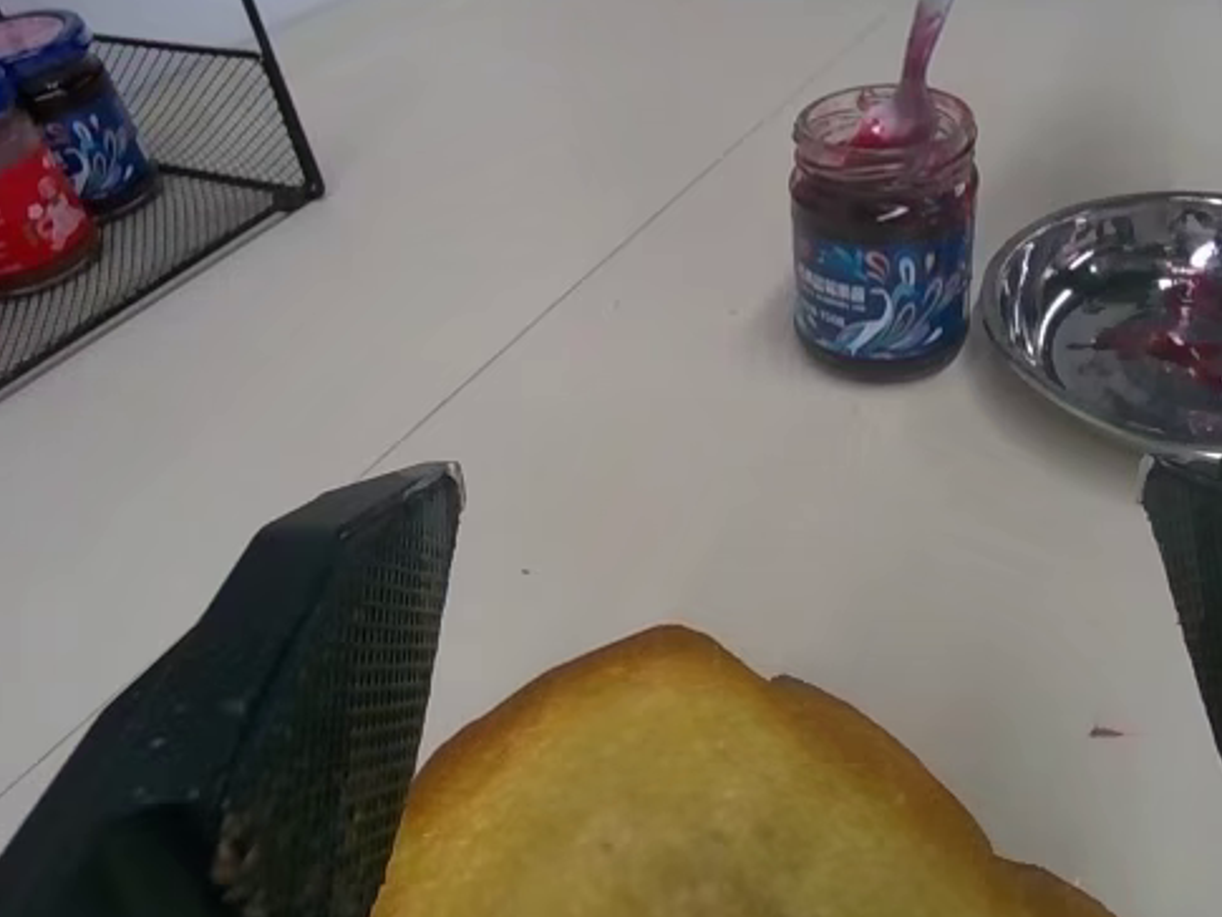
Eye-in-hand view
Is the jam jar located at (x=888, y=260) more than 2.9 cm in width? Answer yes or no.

Yes.

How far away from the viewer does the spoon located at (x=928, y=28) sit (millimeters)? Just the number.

286

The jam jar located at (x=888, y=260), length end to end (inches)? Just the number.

3.5

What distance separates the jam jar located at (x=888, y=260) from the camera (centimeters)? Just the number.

28.5

